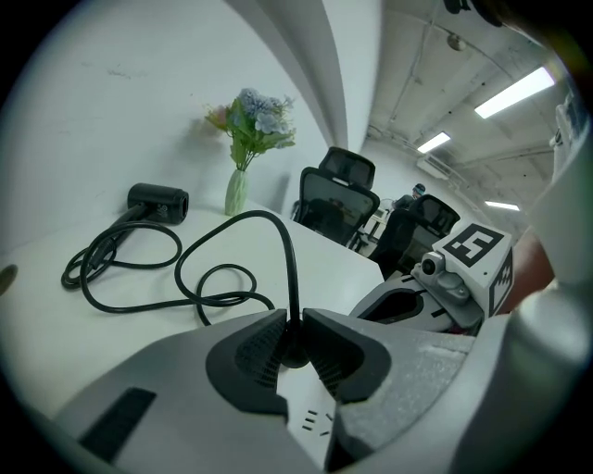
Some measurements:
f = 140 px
> Check which of the surface at (411, 152) and the surface at (189, 225) is farther from the camera. Use a full sentence.
Of the surface at (411, 152) and the surface at (189, 225), the one with the larger depth is the surface at (411, 152).
> How far is the surface at (346, 324) from me, looking through this camera? Use a full sentence.
The range from the camera to the surface at (346, 324) is 73 mm.
> In this picture, how far from the camera is the surface at (361, 247)? Use a full sentence.
In this image, the depth of the surface at (361, 247) is roughly 1193 mm.
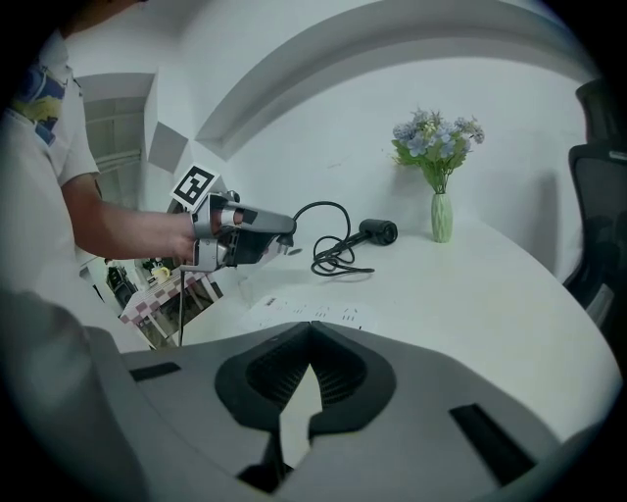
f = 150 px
> Check which of the surface at (196, 307) and the surface at (188, 242) is farther from the camera. Use a full sentence.
Of the surface at (196, 307) and the surface at (188, 242), the one with the larger depth is the surface at (196, 307).
> How far is the surface at (299, 320) from me, looking through this camera? Use a full sentence.
The range from the camera to the surface at (299, 320) is 212 mm.
> In this picture, how far from the camera is the surface at (225, 332)? Use a full sentence.
In this image, the depth of the surface at (225, 332) is roughly 262 mm.
